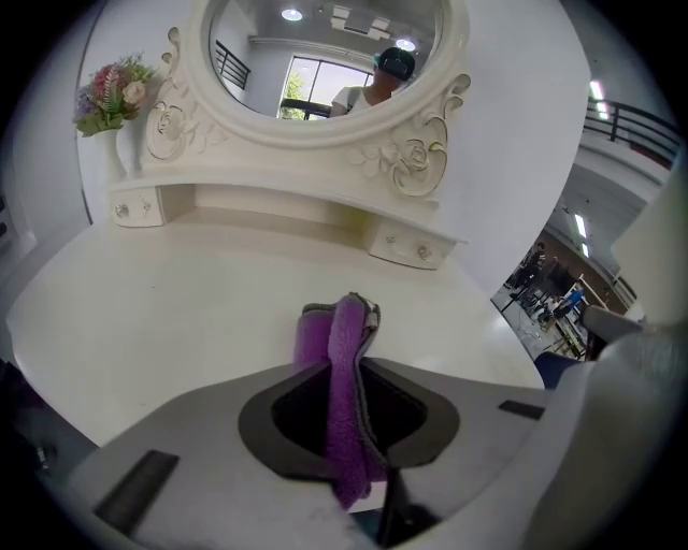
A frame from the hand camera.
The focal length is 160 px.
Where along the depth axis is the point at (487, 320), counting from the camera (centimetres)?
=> Roughly 24.6 centimeters
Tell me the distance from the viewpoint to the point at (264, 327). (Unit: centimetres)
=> Roughly 14.1 centimeters
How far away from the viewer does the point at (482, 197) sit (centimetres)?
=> Roughly 36.1 centimeters
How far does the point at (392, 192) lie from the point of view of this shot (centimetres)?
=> Roughly 31.7 centimeters
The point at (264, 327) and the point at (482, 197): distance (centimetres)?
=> Roughly 59.6 centimeters
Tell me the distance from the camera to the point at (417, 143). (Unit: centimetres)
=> Roughly 24.4 centimeters
